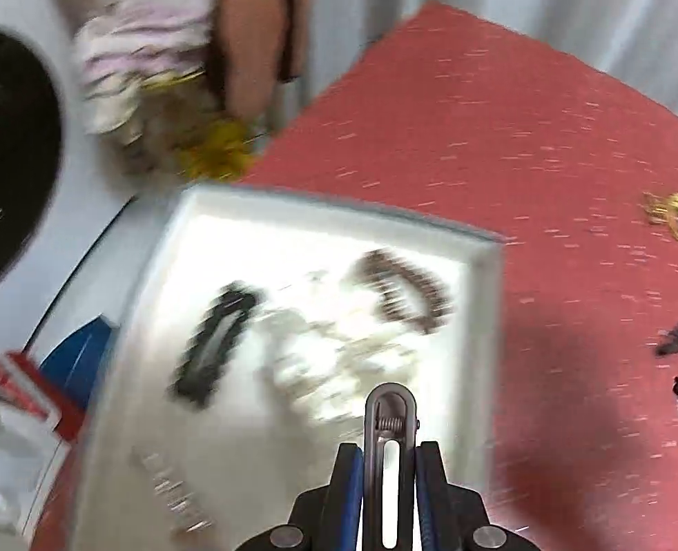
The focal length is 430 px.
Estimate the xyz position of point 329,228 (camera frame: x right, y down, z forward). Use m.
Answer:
(-0.006, -0.032, 0.285)

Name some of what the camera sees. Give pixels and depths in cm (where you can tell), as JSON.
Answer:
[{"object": "grey metal hair clip", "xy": [389, 482]}, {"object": "brown beaded bracelet", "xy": [407, 292]}, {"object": "black scalloped clip", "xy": [213, 344], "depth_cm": 24.6}, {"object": "white tray", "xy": [482, 316], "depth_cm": 24.6}]

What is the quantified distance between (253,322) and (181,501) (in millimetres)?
115

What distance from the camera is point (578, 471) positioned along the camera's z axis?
21.4 centimetres

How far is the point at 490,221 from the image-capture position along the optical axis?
1.000 ft

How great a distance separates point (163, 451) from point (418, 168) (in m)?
0.270

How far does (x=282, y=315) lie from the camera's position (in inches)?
9.54

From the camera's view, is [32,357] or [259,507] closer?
[259,507]

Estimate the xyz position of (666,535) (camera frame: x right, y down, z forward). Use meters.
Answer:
(0.220, 0.168, 0.185)

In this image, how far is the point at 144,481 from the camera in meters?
0.210

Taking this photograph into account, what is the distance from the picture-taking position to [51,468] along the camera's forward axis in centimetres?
72.2

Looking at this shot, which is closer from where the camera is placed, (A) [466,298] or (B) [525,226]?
(A) [466,298]

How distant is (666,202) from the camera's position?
12.79 inches

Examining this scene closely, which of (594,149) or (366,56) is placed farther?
(366,56)

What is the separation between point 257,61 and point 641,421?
1.969ft

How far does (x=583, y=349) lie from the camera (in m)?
0.254

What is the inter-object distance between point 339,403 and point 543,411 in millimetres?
130

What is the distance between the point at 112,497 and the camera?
20.5 cm
